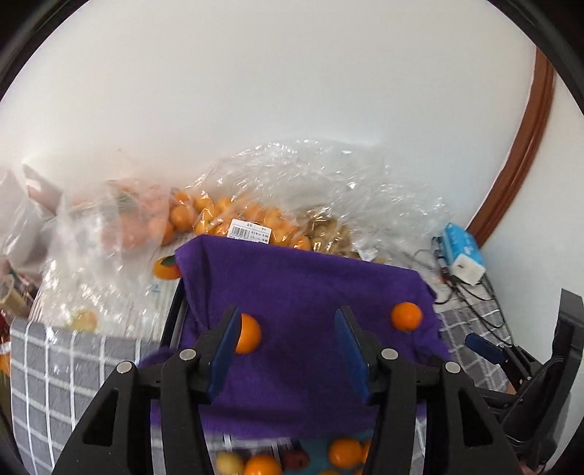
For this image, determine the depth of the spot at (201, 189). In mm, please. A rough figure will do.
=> 282
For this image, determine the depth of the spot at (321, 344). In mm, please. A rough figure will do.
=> 231
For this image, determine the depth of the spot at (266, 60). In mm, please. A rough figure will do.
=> 224
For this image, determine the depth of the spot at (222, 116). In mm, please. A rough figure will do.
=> 275
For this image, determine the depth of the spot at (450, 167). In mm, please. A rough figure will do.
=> 373
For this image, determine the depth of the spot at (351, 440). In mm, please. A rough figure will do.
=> 146
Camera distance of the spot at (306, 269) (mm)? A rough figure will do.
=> 285
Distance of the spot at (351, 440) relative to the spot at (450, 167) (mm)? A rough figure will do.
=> 521
